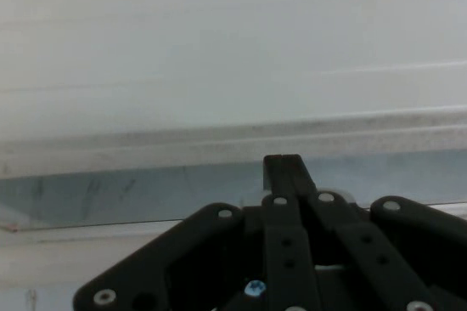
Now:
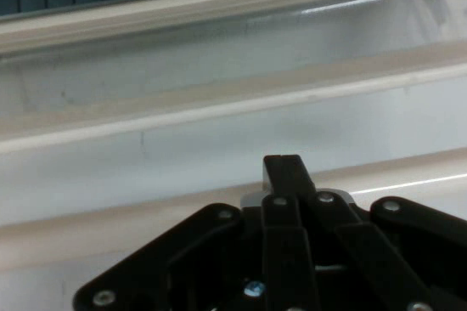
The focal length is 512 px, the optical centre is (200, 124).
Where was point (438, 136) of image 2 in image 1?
out of view
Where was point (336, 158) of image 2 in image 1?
out of view
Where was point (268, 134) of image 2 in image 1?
out of view
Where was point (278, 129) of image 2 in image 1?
out of view
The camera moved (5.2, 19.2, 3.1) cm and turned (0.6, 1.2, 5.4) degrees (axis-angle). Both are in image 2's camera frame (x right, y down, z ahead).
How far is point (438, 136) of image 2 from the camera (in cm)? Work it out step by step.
Match in image 1: out of view, so can't triangulate
Estimated depth ≈ 43.8 cm
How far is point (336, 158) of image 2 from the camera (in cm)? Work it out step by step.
Match in image 1: out of view, so can't triangulate
Estimated depth ≈ 43.8 cm
